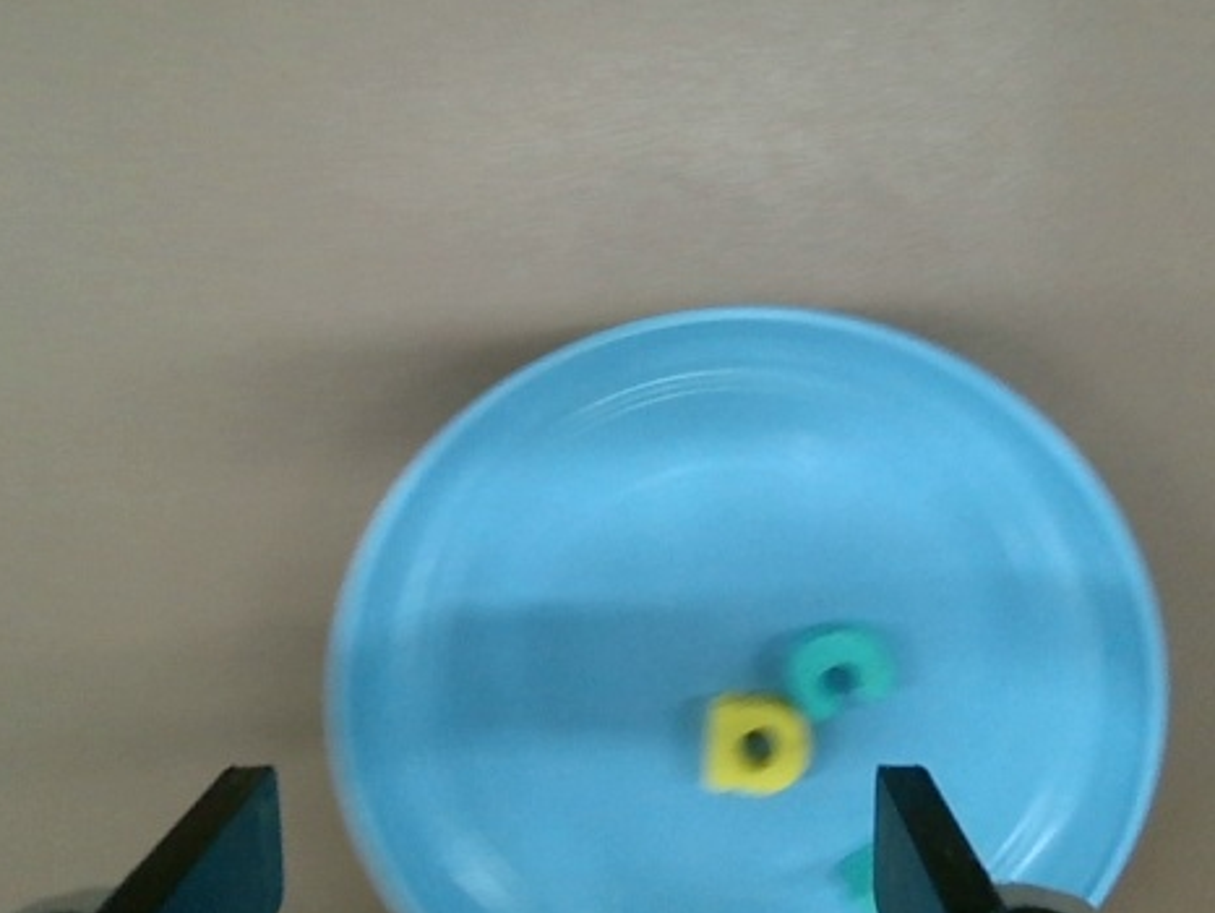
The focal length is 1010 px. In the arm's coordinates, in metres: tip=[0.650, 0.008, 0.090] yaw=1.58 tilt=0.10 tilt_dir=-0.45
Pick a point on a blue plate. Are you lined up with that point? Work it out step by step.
Blue plate: pixel (697, 486)
Where the gripper would land: (620, 585)
Error right in the image ≈ 0.020 m
Error up in the image ≈ 0.026 m
Image right, in the arm's axes = (cos(yaw), sin(yaw)) = (cos(1.58), sin(1.58)) = (-0.009, 1.000)
Image up, in the arm's axes = (-sin(yaw), cos(yaw)) = (-1.000, -0.009)
Move = error right × image right + error up × image up = 0.020 × (-0.009, 1.000) + 0.026 × (-1.000, -0.009) = (-0.026, 0.020) m
Goal = tip + move = (0.650, 0.008) + (-0.026, 0.020) = (0.624, 0.028) m
Distance to move = √((-0.026)² + 0.020²) = 0.033 m
Lined up (within 0.02 m)? 0.033 ≥ 0.02, so no
